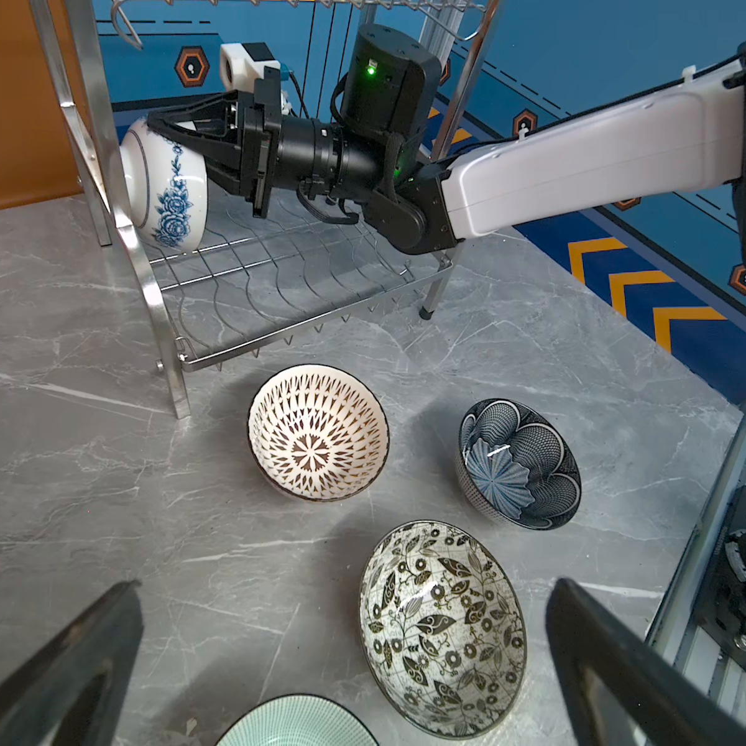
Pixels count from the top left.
<question>Which vertical way does the arm shift, in its camera's picture, to aim straight at the blue-floral bowl seen at x=171, y=194?</question>
<answer>up</answer>
<question>Tell me which way, left or right, the TCP should go for the blue-floral bowl seen at x=171, y=194.</question>
<answer>left</answer>
<question>Along the gripper's axis, how far is the dish rack seen at x=150, y=291 ahead of the jaws?</question>
<answer>21.3 cm</answer>
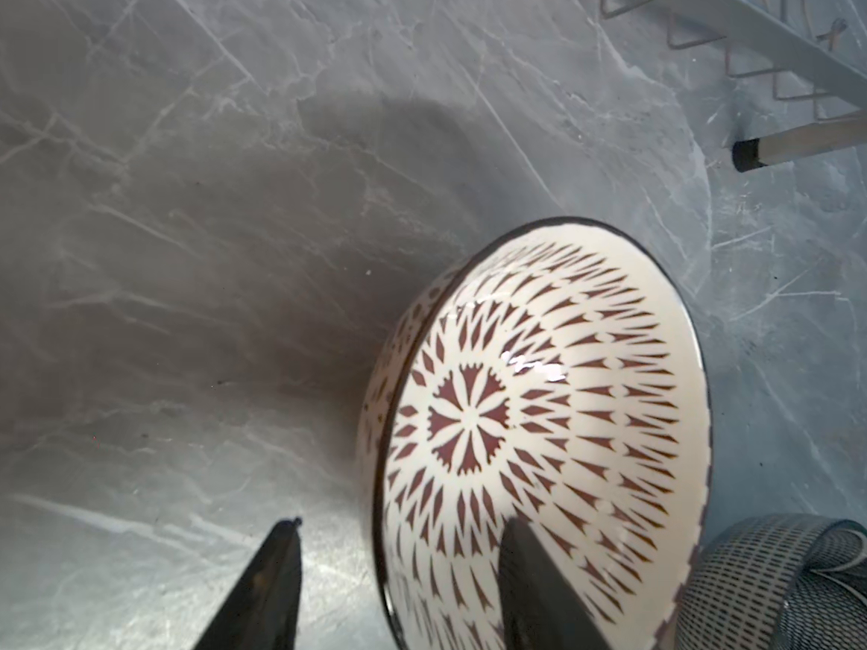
<question>Tell me which way, left or right, the TCP should go for the white lattice-patterned bowl seen at x=541, y=396.</question>
<answer>right</answer>
<question>Along the gripper's axis, how far is the white lattice-patterned bowl seen at x=541, y=396 ahead of the jaws?</question>
<answer>7.2 cm</answer>
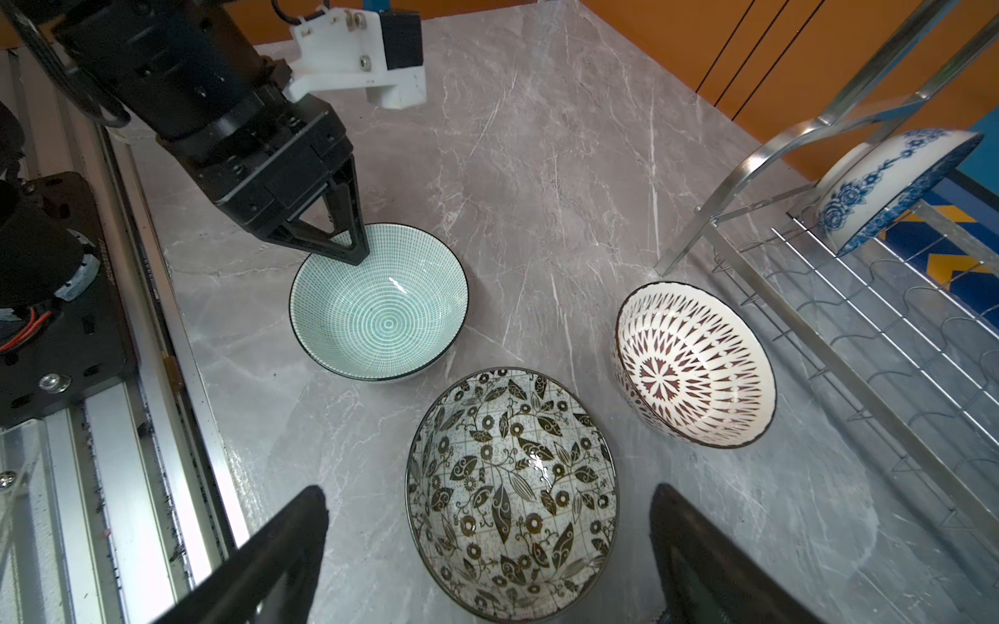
<question>Tell me which way, left or right, the TCP should go for the blue-floral bowl seen at x=892, y=190.</question>
<answer>right</answer>
<question>Along the gripper's axis, how far is the blue-floral bowl seen at x=892, y=190 ahead of the jaws?</question>
<answer>23.6 cm</answer>
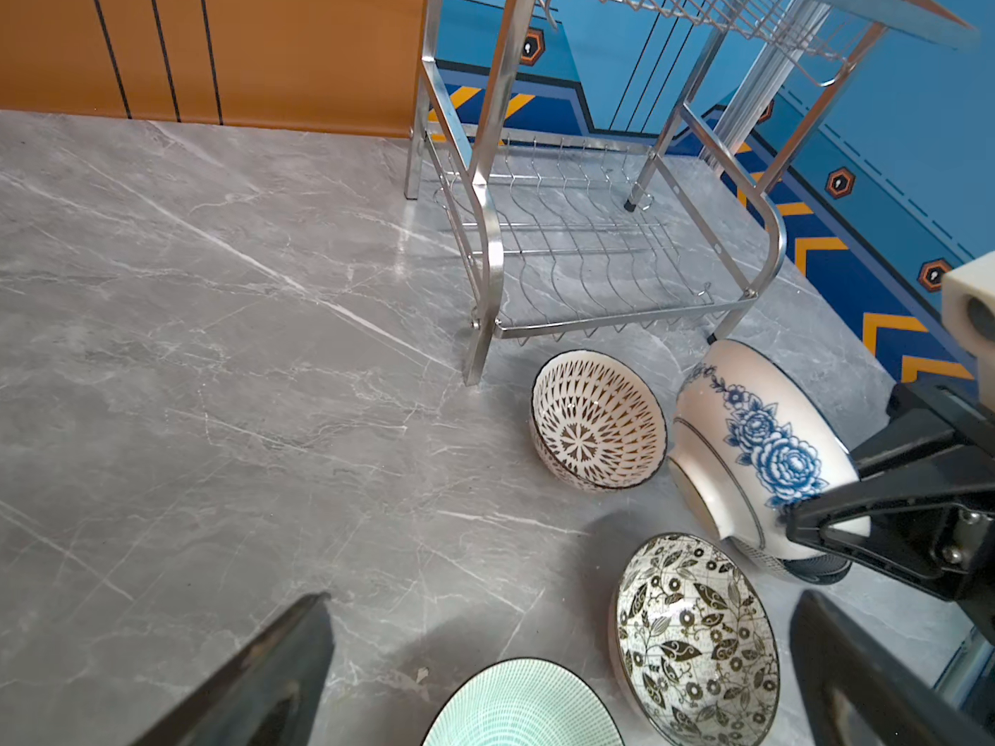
<question>Tell me which way, left or right, the TCP should go for the blue-floral bowl seen at x=752, y=441.</question>
<answer>right</answer>
<question>Along the gripper's axis, how far is the lattice bowl seen at x=596, y=422 ahead of the jaws?</question>
<answer>27.8 cm</answer>
